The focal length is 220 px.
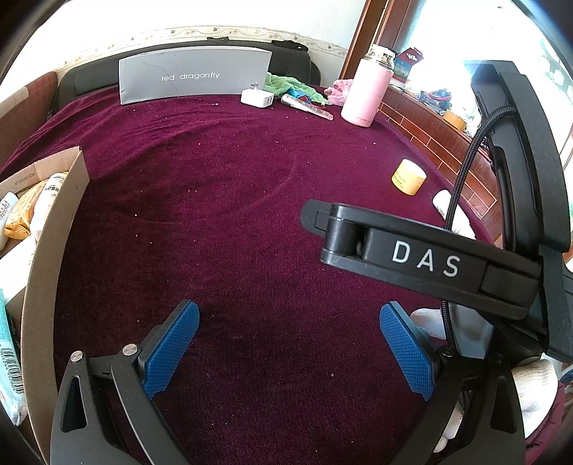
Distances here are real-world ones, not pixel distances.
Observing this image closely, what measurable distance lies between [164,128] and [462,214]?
412 mm

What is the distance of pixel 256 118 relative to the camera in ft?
0.95

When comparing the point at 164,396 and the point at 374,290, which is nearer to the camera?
the point at 164,396

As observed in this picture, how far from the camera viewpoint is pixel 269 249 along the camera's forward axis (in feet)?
0.49

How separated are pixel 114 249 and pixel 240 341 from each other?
0.353 feet

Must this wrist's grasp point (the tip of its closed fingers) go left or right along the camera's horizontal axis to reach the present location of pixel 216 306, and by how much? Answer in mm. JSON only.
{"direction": "left", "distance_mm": 40}

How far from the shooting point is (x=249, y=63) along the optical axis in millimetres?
295

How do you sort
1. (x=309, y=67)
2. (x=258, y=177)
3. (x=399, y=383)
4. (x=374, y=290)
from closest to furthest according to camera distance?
(x=399, y=383)
(x=374, y=290)
(x=258, y=177)
(x=309, y=67)

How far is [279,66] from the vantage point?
3.589ft

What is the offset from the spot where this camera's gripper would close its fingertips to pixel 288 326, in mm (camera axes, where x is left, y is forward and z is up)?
(-1, -11, -14)

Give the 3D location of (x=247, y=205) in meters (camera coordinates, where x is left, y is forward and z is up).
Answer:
(0.032, 0.172, 0.029)

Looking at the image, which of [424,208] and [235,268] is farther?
[424,208]

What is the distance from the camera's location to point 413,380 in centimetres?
6.6

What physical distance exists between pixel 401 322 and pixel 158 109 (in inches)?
15.94

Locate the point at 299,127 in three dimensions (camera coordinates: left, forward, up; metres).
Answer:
(-0.018, 0.299, 0.173)

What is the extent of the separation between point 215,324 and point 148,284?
0.05 m

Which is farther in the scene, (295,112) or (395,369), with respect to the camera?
(295,112)

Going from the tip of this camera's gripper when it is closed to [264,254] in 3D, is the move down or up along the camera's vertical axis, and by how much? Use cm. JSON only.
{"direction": "up", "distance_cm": 2.6}

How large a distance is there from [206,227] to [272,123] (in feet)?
0.71

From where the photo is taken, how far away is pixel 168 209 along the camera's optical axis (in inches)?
5.93

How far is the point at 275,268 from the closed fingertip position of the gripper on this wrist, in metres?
0.02

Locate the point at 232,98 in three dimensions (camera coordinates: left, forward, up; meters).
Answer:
(0.100, 0.331, 0.263)

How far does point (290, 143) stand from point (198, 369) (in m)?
0.26

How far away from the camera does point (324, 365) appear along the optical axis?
0.11 meters

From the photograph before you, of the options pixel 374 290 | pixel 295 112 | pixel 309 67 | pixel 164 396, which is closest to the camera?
pixel 164 396

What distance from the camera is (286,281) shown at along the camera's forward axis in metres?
0.14

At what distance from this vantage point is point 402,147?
0.37 meters
